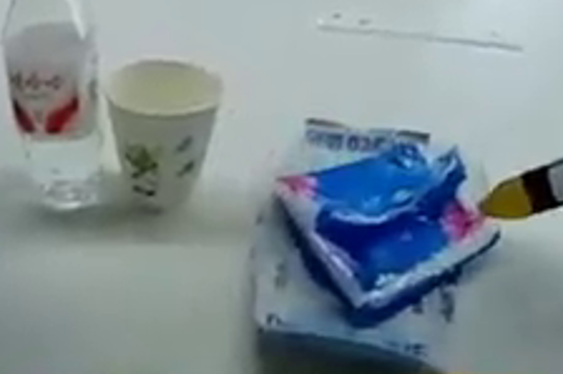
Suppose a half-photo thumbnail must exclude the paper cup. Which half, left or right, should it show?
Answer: Right
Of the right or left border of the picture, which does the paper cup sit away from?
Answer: Right
